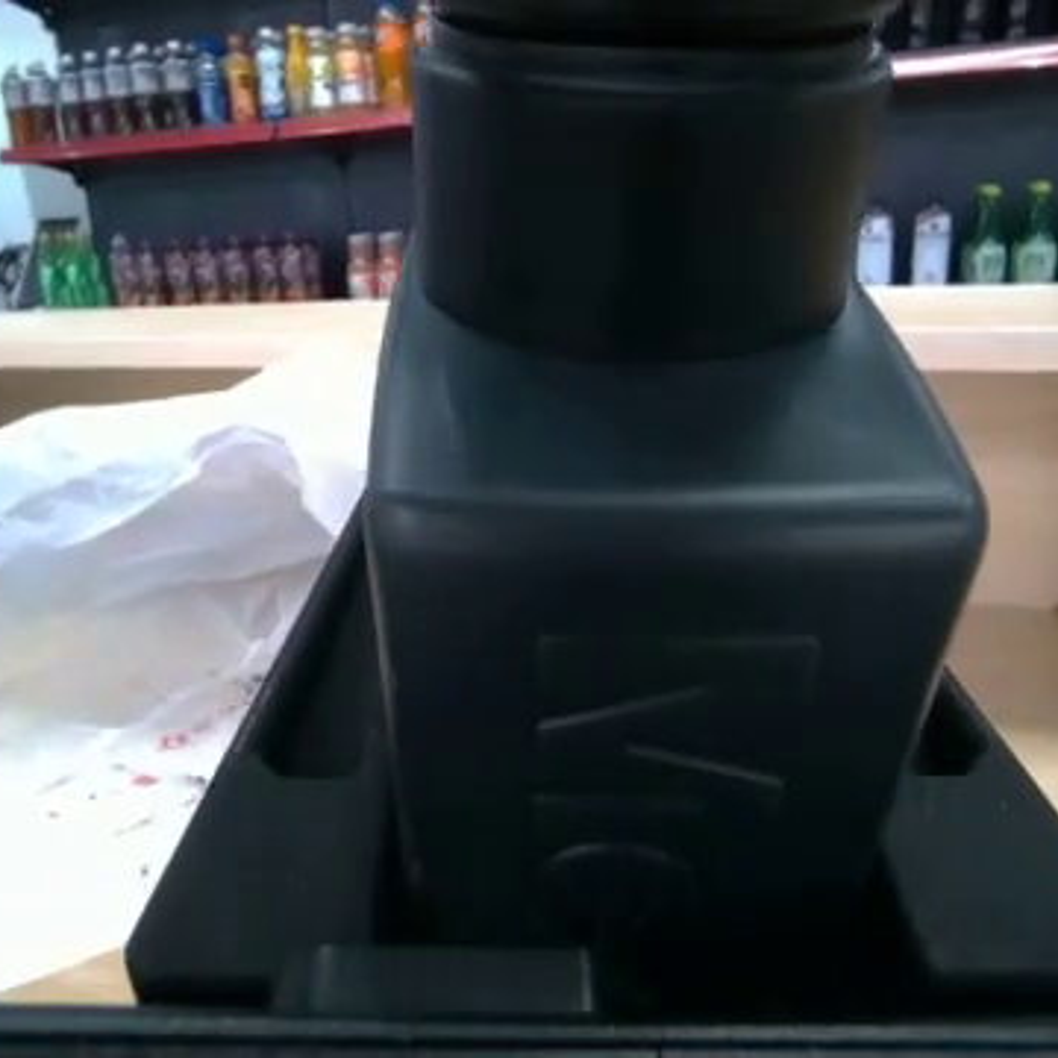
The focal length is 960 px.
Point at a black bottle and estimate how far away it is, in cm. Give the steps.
Pixel: (674, 501)
Opposite edges: (369, 485), (980, 491)
Apparent span = sqrt((980 - 369)**2 + (491 - 485)**2) = 611 px
Actual span ~ 3.7 cm
Depth = focal length * actual span / apparent span = 960 * 3.7 / 611 = 5.8 cm
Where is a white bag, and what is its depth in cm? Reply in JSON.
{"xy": [80, 562], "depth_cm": 54.3}
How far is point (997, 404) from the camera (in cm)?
50.0
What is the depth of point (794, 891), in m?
0.07
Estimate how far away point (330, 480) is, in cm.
45.7
